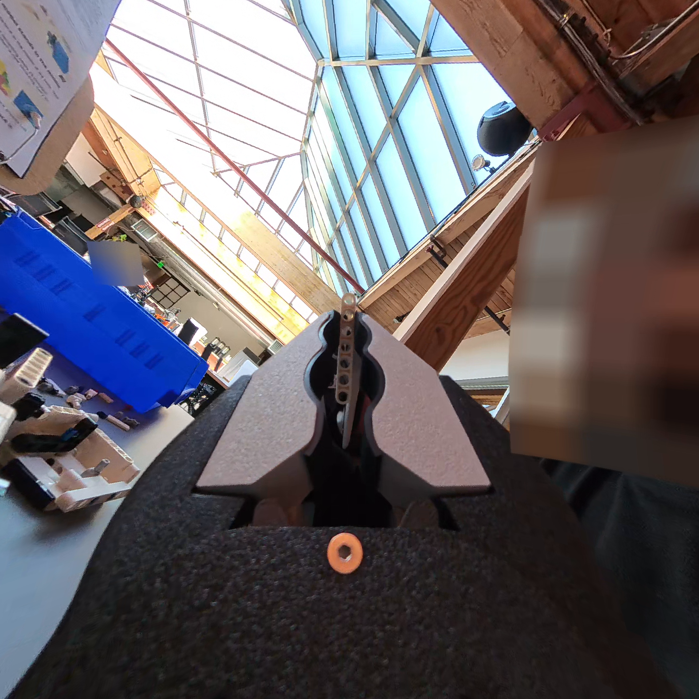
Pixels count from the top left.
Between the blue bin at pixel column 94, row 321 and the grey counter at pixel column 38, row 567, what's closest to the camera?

The grey counter

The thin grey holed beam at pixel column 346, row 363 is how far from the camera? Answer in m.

0.139m

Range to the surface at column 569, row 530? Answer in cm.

5.7cm

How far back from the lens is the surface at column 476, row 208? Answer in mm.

2501mm

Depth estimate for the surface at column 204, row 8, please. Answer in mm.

4694mm

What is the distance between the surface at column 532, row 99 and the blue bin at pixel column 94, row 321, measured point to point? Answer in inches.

85.3in

